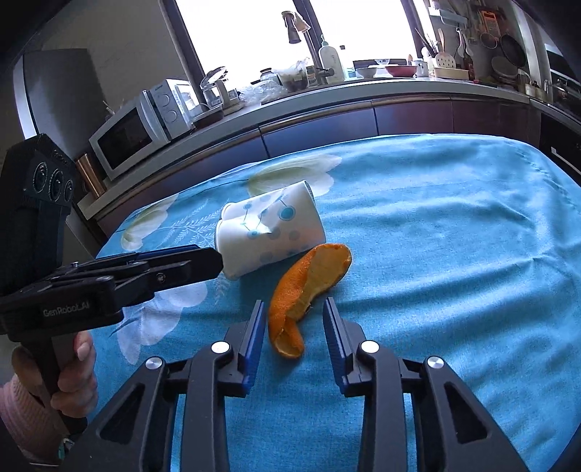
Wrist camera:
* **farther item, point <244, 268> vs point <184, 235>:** point <184, 235>
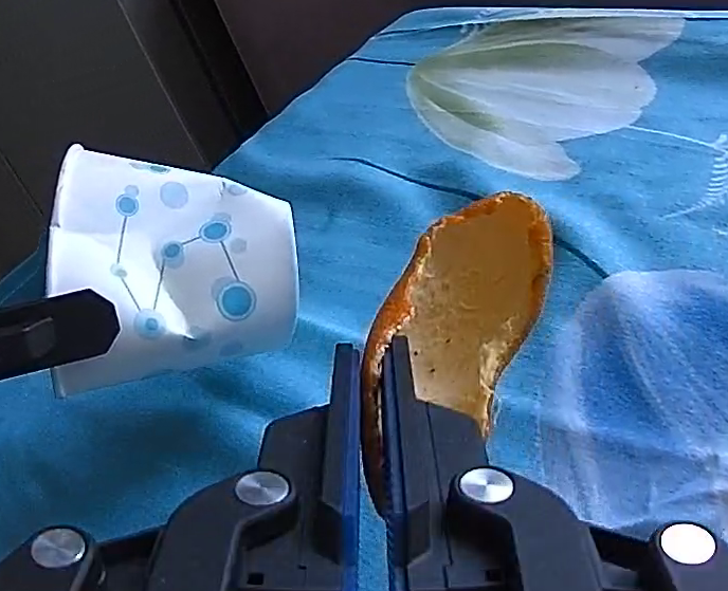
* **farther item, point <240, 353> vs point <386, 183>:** point <386, 183>
